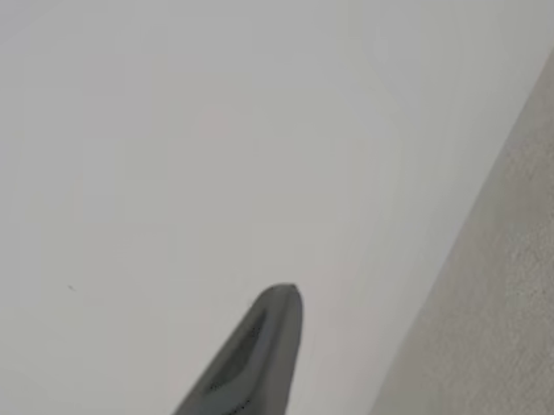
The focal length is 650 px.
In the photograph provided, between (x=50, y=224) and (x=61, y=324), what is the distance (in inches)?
5.27

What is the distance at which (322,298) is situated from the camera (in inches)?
28.74

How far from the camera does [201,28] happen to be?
59.1 centimetres

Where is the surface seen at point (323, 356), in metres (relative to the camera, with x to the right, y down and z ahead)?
(0.055, 0.174, 0.776)

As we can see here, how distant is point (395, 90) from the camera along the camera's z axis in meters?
0.59

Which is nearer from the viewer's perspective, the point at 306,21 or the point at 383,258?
the point at 306,21

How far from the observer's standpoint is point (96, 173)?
0.69 meters

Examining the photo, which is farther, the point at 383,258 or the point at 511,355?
the point at 383,258

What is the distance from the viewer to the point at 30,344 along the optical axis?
2.684 ft

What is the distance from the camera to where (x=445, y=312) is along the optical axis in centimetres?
43.7

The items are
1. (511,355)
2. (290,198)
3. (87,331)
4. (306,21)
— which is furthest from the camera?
(87,331)

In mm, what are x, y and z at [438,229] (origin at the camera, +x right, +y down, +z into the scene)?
(166, 24, 665)

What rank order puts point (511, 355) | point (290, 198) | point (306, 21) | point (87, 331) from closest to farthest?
point (511, 355), point (306, 21), point (290, 198), point (87, 331)

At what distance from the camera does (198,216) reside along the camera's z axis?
0.70 m

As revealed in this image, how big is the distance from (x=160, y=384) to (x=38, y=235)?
0.752 feet

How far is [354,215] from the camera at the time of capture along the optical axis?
0.67 m

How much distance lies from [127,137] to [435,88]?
29.4 cm

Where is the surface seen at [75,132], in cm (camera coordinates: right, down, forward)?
(-18.3, -7.1, 66.5)

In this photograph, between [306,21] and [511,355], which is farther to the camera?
[306,21]

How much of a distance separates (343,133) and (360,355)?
28.6cm

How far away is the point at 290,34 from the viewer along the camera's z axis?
22.92 inches

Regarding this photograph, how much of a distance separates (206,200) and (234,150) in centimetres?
6.4

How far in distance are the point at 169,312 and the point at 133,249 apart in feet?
0.29
